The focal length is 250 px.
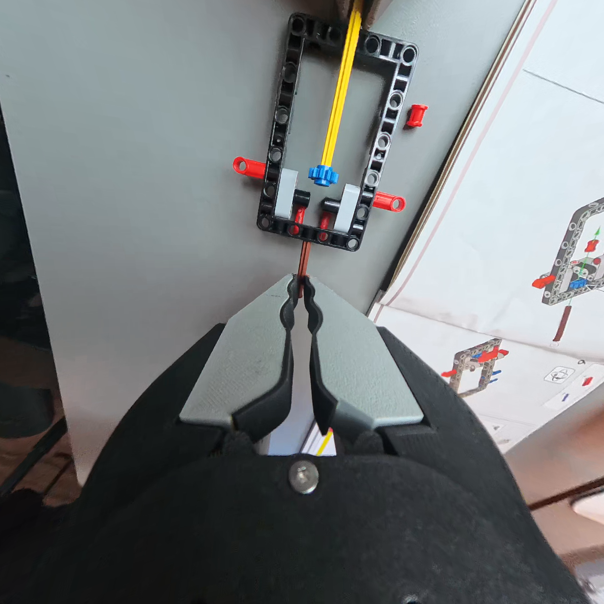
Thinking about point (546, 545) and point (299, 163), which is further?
point (299, 163)

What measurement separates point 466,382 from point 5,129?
1.170ft

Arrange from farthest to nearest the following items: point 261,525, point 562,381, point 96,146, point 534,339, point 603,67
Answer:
1. point 562,381
2. point 534,339
3. point 96,146
4. point 603,67
5. point 261,525

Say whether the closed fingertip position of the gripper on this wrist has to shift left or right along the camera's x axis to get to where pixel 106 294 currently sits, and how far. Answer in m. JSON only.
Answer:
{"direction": "left", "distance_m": 0.156}

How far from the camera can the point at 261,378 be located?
0.075 m

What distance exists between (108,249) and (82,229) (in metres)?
0.019

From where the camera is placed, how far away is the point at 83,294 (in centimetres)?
20.4

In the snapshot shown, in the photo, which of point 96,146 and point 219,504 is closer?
point 219,504

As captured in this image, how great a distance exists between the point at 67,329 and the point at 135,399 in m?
0.099

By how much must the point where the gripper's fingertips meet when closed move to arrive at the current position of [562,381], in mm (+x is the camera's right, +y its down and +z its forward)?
(206, 77, 47)

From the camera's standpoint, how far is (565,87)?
0.112 metres

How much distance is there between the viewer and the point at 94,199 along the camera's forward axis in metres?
0.161

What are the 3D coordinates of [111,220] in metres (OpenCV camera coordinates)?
(-0.127, -0.054, 0.168)

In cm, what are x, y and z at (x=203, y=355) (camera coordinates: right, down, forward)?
(-3.2, 1.7, 8.3)

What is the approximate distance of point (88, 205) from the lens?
164 millimetres

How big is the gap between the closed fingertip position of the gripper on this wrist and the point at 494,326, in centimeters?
13.7

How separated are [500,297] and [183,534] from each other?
0.637ft

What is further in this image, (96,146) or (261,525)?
(96,146)

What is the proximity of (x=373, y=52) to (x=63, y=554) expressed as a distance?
6.94 inches

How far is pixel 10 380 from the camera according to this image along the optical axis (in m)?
0.333

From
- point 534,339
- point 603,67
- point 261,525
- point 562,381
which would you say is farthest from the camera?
point 562,381

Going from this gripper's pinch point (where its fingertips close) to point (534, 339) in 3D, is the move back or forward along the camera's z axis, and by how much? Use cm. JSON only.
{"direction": "forward", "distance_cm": 2.0}

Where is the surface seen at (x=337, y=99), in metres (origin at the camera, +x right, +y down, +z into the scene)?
(0.015, -0.087, 0.109)

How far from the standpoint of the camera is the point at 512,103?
115mm

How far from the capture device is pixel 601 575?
0.781 ft

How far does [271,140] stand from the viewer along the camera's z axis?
4.77 inches

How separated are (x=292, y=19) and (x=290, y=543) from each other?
0.168 m
